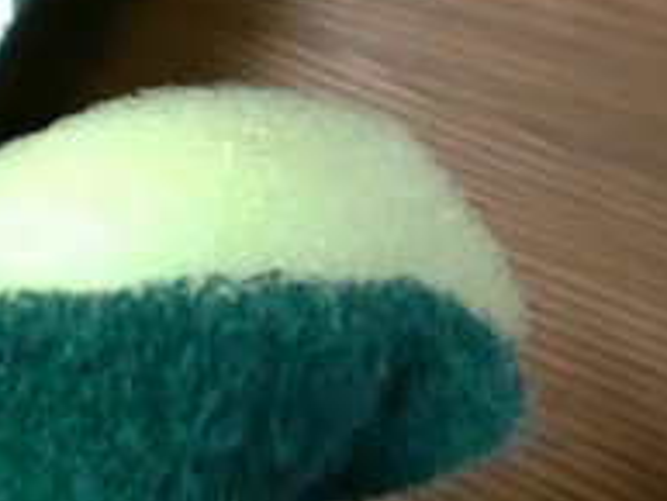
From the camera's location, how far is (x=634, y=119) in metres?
0.16

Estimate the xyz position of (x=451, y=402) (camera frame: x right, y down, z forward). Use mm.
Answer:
(7, 10, 76)

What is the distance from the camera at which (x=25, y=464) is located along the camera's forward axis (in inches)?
2.57

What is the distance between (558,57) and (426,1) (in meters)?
0.02

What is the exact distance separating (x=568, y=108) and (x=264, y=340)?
102mm

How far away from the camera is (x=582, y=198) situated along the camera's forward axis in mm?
154

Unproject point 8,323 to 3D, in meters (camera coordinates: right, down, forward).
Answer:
(-0.018, 0.004, 0.061)

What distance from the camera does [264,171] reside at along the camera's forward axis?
2.70 inches

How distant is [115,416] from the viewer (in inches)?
2.54

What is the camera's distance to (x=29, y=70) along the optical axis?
0.15 m

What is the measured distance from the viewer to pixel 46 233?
6.3 cm

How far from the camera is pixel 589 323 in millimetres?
151

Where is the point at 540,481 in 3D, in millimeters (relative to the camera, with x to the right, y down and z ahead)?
(24, 28, 147)

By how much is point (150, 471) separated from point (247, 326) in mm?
11

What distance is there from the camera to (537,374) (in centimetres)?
15.0
